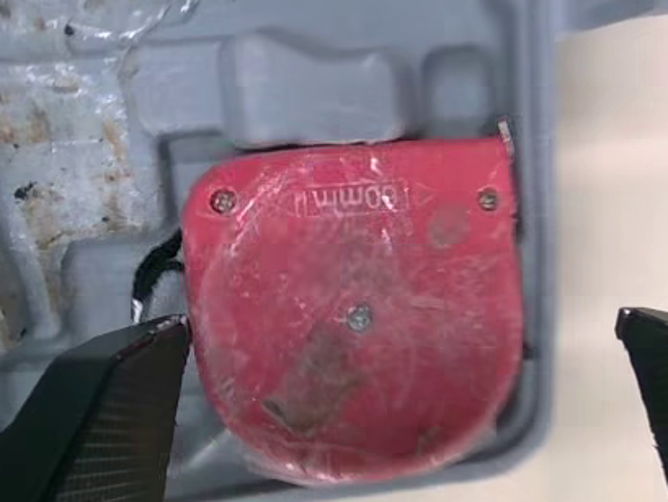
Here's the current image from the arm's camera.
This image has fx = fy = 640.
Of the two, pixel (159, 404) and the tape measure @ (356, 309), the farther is the tape measure @ (356, 309).
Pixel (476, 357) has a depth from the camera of 0.11 metres.
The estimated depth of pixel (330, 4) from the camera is 0.12 metres.
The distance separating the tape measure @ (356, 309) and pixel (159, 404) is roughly 0.04 metres.
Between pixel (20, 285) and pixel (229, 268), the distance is 0.04 metres.
